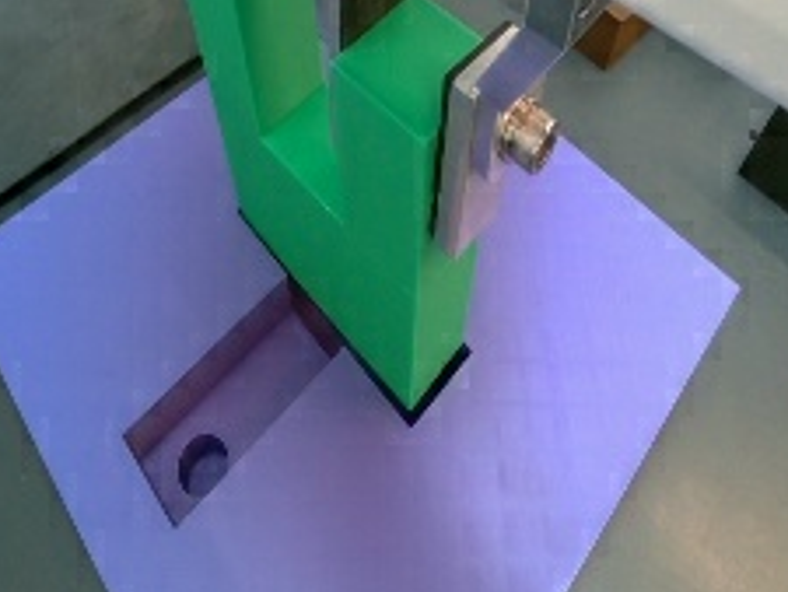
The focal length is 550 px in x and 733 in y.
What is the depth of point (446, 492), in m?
0.18
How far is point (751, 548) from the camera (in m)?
0.23
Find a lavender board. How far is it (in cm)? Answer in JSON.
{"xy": [355, 565], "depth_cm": 17.4}
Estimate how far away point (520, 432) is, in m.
0.19
